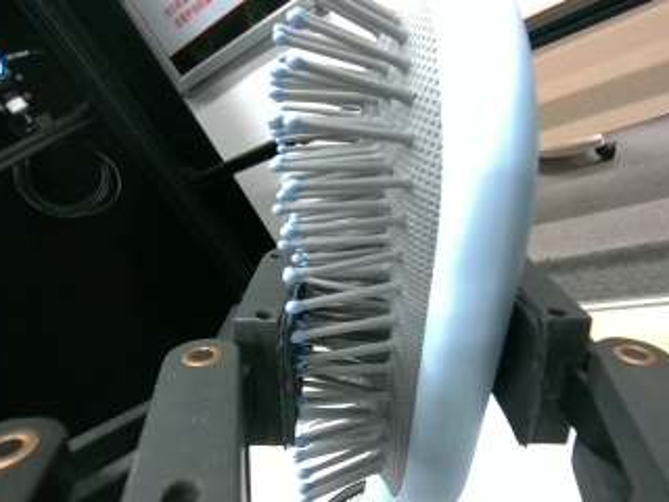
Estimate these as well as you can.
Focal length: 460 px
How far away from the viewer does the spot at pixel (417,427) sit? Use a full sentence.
The spot at pixel (417,427) sits 3.1 in from the camera.
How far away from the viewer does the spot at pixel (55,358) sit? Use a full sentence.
The spot at pixel (55,358) sits 49.1 in from the camera.
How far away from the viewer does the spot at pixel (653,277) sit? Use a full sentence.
The spot at pixel (653,277) sits 44.1 in from the camera.
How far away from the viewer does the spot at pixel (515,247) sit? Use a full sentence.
The spot at pixel (515,247) sits 2.6 in from the camera.
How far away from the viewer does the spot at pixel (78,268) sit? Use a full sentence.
The spot at pixel (78,268) sits 51.5 in from the camera.
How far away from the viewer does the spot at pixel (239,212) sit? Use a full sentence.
The spot at pixel (239,212) sits 56.7 in from the camera.
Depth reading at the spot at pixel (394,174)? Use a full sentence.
The z-distance from the camera to the spot at pixel (394,174) is 3.1 in.
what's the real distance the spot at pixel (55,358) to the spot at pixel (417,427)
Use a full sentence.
The Euclidean distance from the spot at pixel (55,358) to the spot at pixel (417,427) measures 56.1 in.
